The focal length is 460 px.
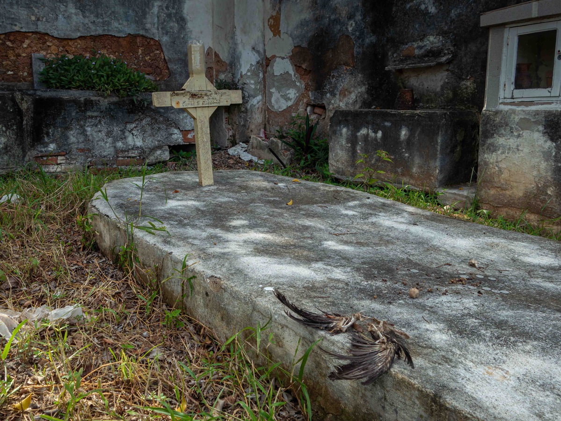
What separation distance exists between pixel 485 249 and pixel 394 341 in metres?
1.04

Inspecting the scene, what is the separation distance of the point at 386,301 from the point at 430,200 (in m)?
2.24

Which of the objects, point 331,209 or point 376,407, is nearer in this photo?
point 376,407

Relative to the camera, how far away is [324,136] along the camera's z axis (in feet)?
17.7

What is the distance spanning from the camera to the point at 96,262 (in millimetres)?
2516

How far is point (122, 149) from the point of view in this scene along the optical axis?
16.3 ft

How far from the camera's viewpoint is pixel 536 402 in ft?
3.41

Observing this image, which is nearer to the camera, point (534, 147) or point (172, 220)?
point (172, 220)

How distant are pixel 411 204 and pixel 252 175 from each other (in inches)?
49.1

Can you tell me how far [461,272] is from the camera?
70.8 inches

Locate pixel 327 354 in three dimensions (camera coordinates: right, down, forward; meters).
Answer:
(0.13, 0.40, 1.28)

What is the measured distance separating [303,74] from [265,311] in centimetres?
448

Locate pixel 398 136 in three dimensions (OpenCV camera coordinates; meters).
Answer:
(0.97, -0.61, 3.80)

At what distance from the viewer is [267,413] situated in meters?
1.28

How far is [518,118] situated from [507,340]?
2239mm

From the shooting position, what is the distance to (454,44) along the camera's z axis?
394cm

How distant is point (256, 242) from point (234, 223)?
0.33m

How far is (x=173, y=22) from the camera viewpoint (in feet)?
18.4

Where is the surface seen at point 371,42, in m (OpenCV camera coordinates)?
(0.93, -1.70, 4.69)

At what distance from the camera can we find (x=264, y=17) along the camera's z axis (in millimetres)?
5910

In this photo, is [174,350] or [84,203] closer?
[174,350]

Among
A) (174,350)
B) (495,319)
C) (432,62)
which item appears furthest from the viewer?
(432,62)

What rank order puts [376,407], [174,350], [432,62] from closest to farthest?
[376,407] < [174,350] < [432,62]
